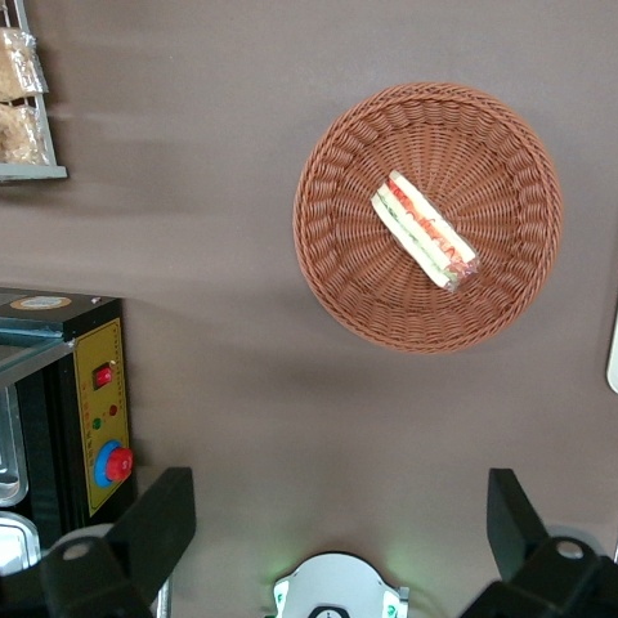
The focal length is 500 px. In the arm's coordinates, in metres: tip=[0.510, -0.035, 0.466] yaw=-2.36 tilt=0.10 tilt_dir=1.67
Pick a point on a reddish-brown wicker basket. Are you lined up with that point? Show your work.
Reddish-brown wicker basket: pixel (353, 303)
Spot straight below the gripper: (392, 269)
Offset right in the picture ≈ -0.047 m
Offset up in the picture ≈ -0.038 m
Picture right, in the arm's axes = (cos(yaw), sin(yaw)) = (cos(-2.36), sin(-2.36)) = (-0.710, -0.704)
Picture up, in the arm's axes = (-sin(yaw), cos(yaw)) = (0.704, -0.710)
Move = offset right · picture right + offset up · picture up = -0.047 · (-0.710, -0.704) + (-0.038) · (0.704, -0.710) = (0.007, 0.060) m
Target = tip + move = (0.510, -0.035) + (0.007, 0.060) = (0.517, 0.025) m
Distance to move = √(0.007² + 0.060²) = 0.060 m
Lined up (within 0.02 m)? 0.060 ≥ 0.02, so no
